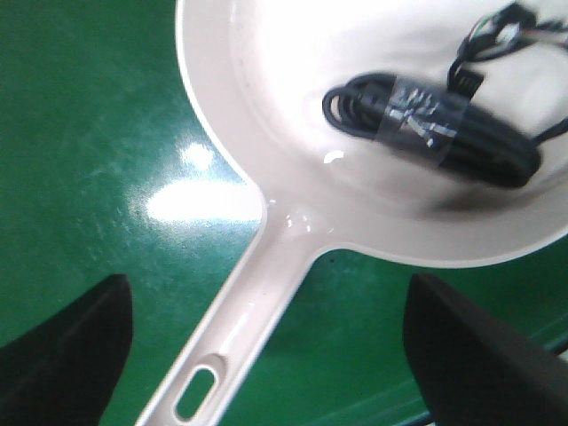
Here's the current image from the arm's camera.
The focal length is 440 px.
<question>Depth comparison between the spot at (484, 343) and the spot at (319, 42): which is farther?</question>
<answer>the spot at (319, 42)</answer>
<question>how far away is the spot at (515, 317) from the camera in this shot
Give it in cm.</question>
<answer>approx. 24.5 centimeters</answer>
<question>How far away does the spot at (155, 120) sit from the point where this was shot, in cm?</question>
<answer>approx. 27.8 centimeters</answer>
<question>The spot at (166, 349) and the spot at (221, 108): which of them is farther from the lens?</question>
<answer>the spot at (166, 349)</answer>
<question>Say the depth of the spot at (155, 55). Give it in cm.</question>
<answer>approx. 27.4 centimeters</answer>
